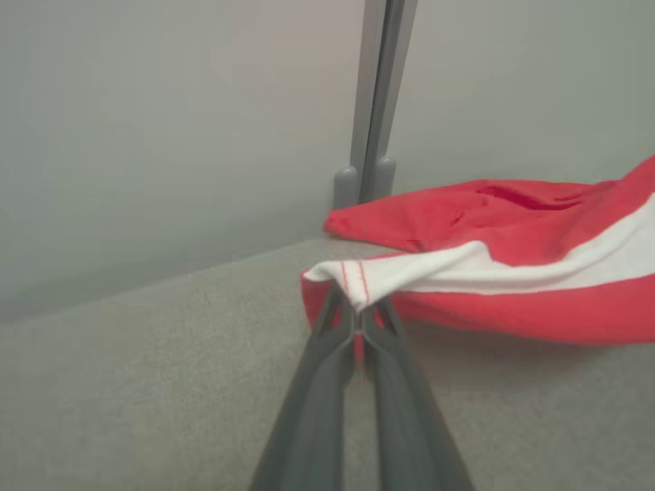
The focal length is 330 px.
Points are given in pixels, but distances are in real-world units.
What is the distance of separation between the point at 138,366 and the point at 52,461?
0.051 m

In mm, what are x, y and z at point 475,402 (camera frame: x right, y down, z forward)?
(80, 86, 169)

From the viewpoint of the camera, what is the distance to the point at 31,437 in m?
0.157

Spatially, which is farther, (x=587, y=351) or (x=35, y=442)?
(x=587, y=351)

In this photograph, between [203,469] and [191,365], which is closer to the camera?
[203,469]

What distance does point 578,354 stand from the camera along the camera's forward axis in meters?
0.190

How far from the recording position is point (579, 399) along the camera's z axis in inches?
6.71

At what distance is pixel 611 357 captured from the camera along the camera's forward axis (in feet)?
0.621

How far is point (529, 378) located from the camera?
0.588 ft

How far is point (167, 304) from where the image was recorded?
0.704ft

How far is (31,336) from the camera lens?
197 millimetres

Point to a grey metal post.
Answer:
[381, 103]

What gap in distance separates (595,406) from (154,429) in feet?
0.771

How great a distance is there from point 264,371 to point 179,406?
0.141ft

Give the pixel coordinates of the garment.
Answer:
[567,273]

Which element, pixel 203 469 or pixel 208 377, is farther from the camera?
pixel 208 377

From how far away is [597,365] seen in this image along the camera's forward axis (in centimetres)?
18.6

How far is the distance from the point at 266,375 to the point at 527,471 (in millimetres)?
141

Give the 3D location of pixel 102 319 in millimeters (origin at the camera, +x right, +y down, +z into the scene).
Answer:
(-132, 44, 206)
